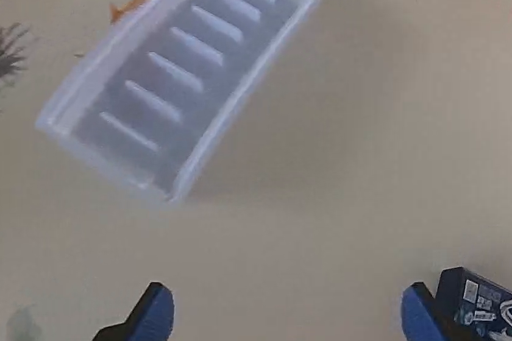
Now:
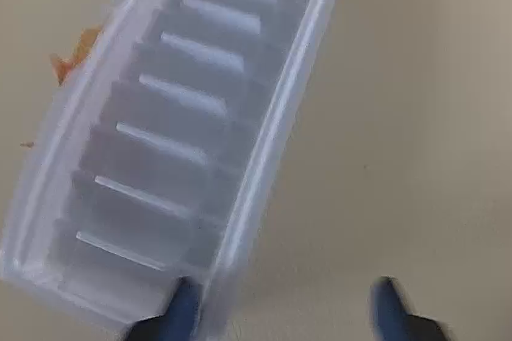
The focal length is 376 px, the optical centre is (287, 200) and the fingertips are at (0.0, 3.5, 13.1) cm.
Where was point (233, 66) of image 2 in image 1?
[234, 37]
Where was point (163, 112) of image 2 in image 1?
[182, 53]
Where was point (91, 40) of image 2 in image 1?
out of view
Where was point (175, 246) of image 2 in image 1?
[167, 139]
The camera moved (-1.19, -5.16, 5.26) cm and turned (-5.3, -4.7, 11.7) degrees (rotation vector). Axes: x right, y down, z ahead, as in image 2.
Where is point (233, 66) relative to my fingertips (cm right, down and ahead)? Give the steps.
Match in image 1: (234, 37)
Lens distortion: too large to triangulate
Depth ≈ 15.4 cm
Right of the camera ≈ -2.4 cm
Down from the camera ≈ -5.8 cm
From the fingertips = (right, down, depth) - fingertips = (-2.4, -5.8, 15.4) - (0.0, 3.5, 13.1) = (-2.4, -9.3, 2.3) cm
Between the fingers? no
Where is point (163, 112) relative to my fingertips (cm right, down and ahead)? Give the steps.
Match in image 1: (182, 53)
Lens distortion: too large to triangulate
Depth ≈ 14.7 cm
Right of the camera ≈ -5.1 cm
Down from the camera ≈ -3.6 cm
From the fingertips = (right, down, depth) - fingertips = (-5.1, -3.6, 14.7) - (0.0, 3.5, 13.1) = (-5.1, -7.1, 1.6) cm
Between the fingers? no
